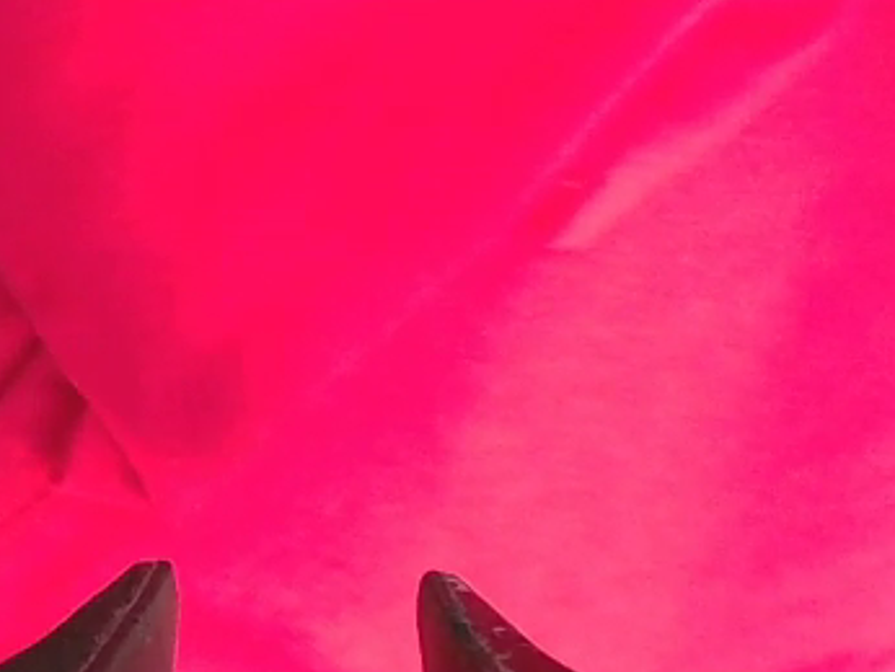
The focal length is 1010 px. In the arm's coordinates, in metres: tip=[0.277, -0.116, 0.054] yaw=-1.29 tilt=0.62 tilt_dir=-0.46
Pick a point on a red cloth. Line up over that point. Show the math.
Red cloth: pixel (578, 226)
Where the gripper would land: (207, 495)
Error right in the image ≈ 0.077 m
Error up in the image ≈ 0.042 m
Image right, in the arm's axes = (cos(yaw), sin(yaw)) = (cos(-1.29), sin(-1.29)) = (0.277, -0.961)
Image up, in the arm's axes = (-sin(yaw), cos(yaw)) = (0.961, 0.277)
Move = error right * image right + error up * image up = 0.077 * (0.277, -0.961) + 0.042 * (0.961, 0.277) = (0.062, -0.062) m
Target = tip + move = (0.277, -0.116) + (0.062, -0.062) = (0.339, -0.178) m
Distance to move = sqrt(0.062^2 + (-0.062)^2) = 0.088 m
Lined up already (within 0.02 m)? 0.088 >= 0.02, so no
